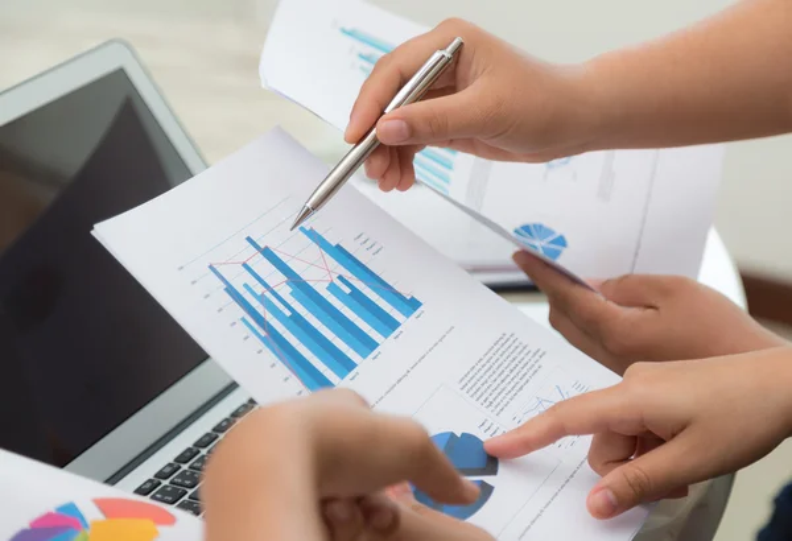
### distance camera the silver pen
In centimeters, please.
59.4 cm.

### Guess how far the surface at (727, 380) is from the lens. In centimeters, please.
53.6 cm.

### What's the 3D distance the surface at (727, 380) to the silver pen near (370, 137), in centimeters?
21.1 cm.

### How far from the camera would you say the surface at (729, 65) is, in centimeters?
66.3 cm.

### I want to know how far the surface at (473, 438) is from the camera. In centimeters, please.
53.5 cm.

